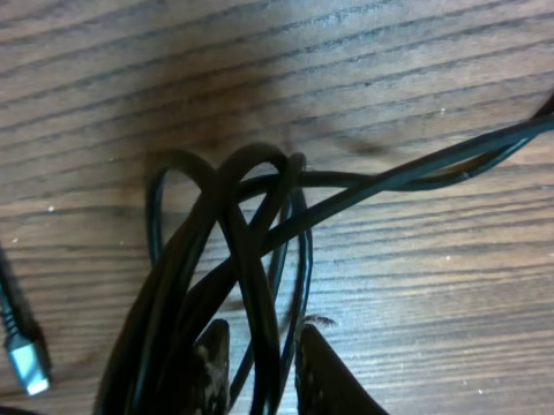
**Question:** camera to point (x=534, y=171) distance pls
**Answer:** 0.132 m

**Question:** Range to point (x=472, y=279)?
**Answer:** 0.148 m

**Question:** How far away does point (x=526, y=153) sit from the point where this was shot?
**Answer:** 0.129 m

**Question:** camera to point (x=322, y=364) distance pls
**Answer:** 0.071 m

